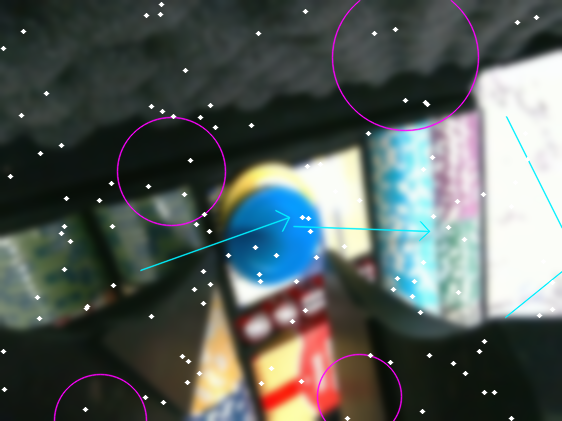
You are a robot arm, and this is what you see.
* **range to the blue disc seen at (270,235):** 0.168 m
